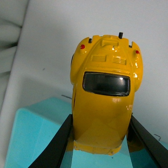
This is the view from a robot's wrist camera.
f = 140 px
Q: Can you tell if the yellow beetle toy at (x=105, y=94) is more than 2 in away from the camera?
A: yes
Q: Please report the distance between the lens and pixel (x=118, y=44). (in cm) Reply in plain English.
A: The distance between the lens and pixel (x=118, y=44) is 8.2 cm.
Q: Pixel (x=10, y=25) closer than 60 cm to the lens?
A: yes
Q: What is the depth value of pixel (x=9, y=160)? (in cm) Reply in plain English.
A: Looking through the camera, pixel (x=9, y=160) is about 23.7 cm away.
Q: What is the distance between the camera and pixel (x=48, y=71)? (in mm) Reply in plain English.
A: Pixel (x=48, y=71) sits 299 mm from the camera.
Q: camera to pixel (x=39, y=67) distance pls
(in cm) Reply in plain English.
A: The distance from the camera to pixel (x=39, y=67) is 30.1 cm.
